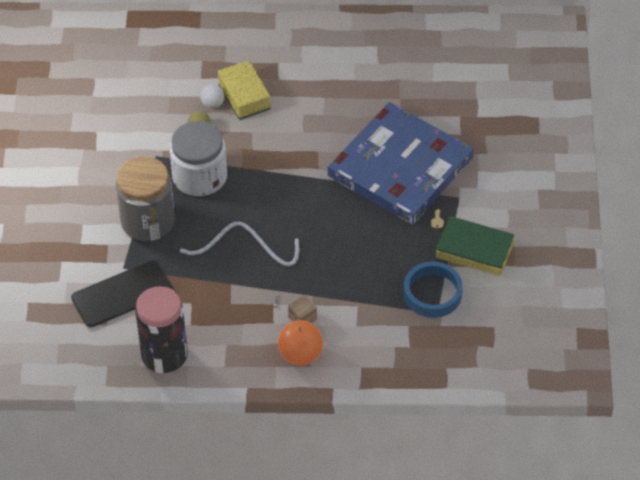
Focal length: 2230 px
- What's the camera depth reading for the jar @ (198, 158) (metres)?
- 3.57 metres
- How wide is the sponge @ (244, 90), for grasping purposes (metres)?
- 0.06 metres
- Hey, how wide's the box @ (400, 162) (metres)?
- 0.18 metres
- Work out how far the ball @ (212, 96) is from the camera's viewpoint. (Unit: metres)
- 3.73 metres
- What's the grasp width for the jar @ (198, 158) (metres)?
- 0.09 metres
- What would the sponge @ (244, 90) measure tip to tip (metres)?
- 0.10 metres
